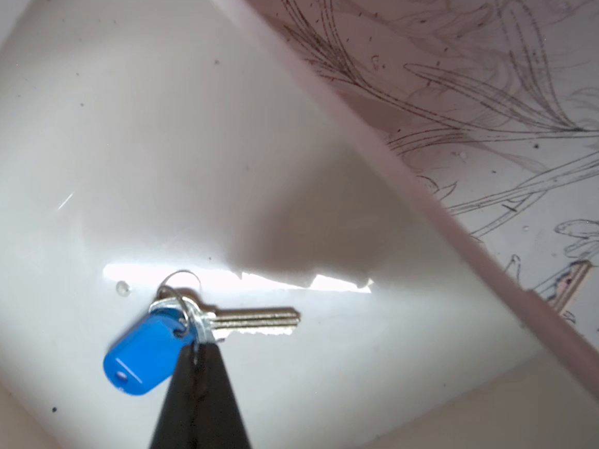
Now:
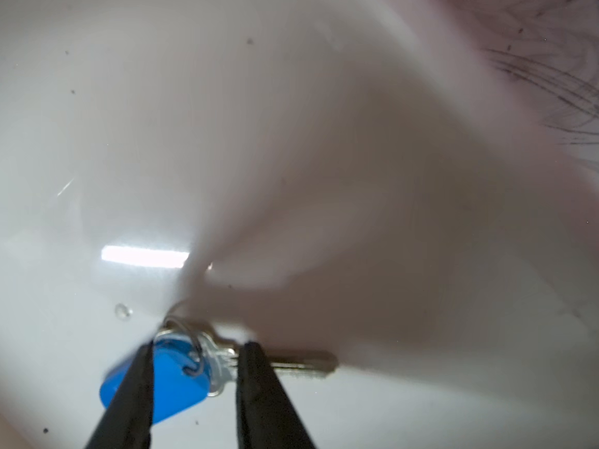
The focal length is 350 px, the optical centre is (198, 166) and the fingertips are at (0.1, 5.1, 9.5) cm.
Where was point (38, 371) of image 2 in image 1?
[48, 351]
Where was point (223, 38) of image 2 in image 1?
[198, 61]
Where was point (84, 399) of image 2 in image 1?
[89, 374]
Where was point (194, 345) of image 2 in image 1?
[183, 312]
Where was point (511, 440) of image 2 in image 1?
[440, 373]
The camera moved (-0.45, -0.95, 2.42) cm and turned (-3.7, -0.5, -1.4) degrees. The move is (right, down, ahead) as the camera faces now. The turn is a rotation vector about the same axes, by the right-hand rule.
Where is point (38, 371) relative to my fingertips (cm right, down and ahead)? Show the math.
Same point in image 1: (48, 351)
Lens distortion: small
Without the rotation = (48, 351) rotated by (3.7, 0.5, 1.4) degrees = (52, 319)
Disparity in y = 319 − 371 = -52 px
Pixels from centre = 319 − 166 = 153 px
Depth = (focal length × move down − pixels from centre × move ahead) ÷ disparity = (350 × (-0.95) − 153 × 2.42) ÷ (-52) = (-332.5 − 370.26) ÷ (-52) = -702.76 ÷ (-52) = 13.5 cm
Right of the camera ≈ -6.2 cm
Down from the camera ≈ 7.4 cm
Offset = (right, down, depth) − fingertips = (-6.2, 7.4, 13.5) − (0.1, 5.1, 9.5) = (-6.3, 2.3, 4.0) cm
If I closed now, would that point be between the fingertips? no
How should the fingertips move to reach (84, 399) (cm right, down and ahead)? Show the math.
Same point in image 1: (89, 374)
Lens distortion: small
Without the rotation = (89, 374) rotated by (3.7, 0.5, 1.4) degrees = (91, 341)
Disparity in y = 341 − 399 = -58 px
Pixels from centre = 341 − 166 = 175 px
Depth = (focal length × move down − pixels from centre × move ahead) ÷ disparity = (350 × (-0.95) − 175 × 2.42) ÷ (-58) = (-332.5 − 423.5) ÷ (-58) = -756 ÷ (-58) = 13.0 cm
Right of the camera ≈ -4.3 cm
Down from the camera ≈ 8.1 cm
Offset = (right, down, depth) − fingertips = (-4.3, 8.1, 13.0) − (0.1, 5.1, 9.5) = (-4.4, 3.0, 3.5) cm
If I closed now, would that point be between the fingertips? no
